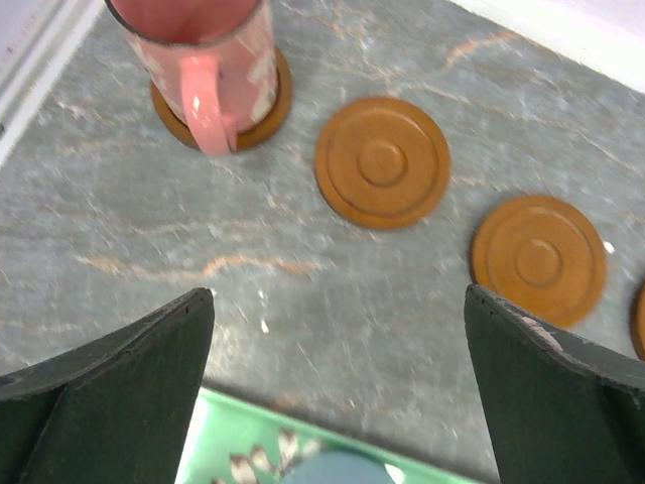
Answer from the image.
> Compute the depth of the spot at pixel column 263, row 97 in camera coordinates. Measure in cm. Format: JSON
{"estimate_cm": 31.2}
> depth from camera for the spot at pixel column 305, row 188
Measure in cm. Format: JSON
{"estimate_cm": 34.5}
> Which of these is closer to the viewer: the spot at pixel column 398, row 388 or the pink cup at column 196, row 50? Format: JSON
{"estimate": "pink cup at column 196, row 50"}
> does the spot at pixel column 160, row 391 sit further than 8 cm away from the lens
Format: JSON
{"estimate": true}
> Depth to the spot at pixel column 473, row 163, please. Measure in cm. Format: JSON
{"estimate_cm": 35.6}
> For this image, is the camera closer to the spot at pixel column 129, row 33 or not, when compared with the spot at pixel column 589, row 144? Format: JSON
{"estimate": true}
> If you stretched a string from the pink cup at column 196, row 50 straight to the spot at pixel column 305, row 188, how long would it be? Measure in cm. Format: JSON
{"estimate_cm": 14.2}
